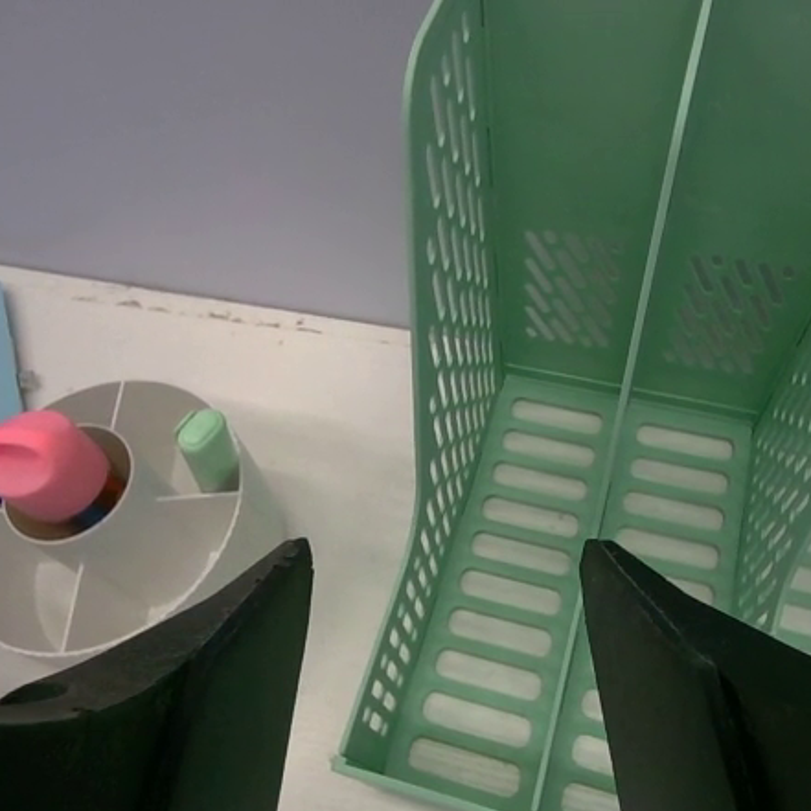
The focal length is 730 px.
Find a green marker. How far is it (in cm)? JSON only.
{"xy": [206, 442], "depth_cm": 31.0}
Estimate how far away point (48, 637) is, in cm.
39.3
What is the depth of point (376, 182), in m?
0.399
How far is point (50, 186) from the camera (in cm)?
47.6
